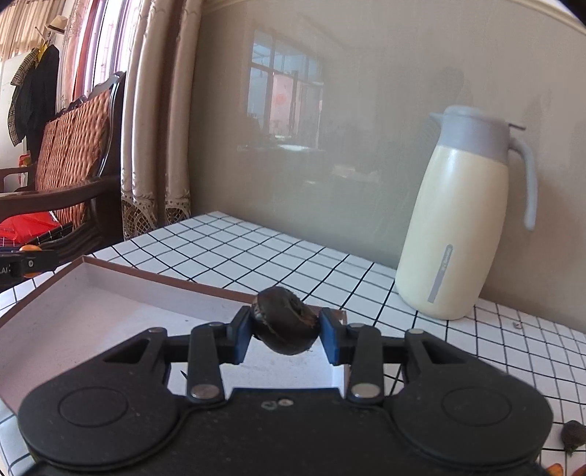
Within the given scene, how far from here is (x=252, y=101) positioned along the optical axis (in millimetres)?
527

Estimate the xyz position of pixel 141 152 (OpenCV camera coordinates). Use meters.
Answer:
(-0.347, -0.229, 0.550)

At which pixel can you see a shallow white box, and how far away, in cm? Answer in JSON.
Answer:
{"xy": [110, 304], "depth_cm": 27.9}

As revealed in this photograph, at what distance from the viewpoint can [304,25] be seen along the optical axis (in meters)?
0.41

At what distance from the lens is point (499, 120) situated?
22.4 cm

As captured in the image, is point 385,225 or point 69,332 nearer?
point 69,332

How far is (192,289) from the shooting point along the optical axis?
275 mm

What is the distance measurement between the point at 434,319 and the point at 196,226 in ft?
1.53

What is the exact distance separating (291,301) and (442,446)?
0.348 ft

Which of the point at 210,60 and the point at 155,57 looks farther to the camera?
the point at 210,60

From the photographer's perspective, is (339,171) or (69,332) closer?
(69,332)

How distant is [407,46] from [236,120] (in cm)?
39.6

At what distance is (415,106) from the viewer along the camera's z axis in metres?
0.37

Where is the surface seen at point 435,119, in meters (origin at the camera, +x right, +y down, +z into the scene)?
(0.201, -0.176, 0.301)

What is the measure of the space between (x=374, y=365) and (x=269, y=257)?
385 mm

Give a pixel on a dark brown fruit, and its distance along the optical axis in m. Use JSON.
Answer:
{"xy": [285, 322], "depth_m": 0.126}

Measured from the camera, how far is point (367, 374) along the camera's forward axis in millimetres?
64

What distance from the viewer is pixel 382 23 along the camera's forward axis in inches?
13.40

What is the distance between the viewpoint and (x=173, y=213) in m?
0.64
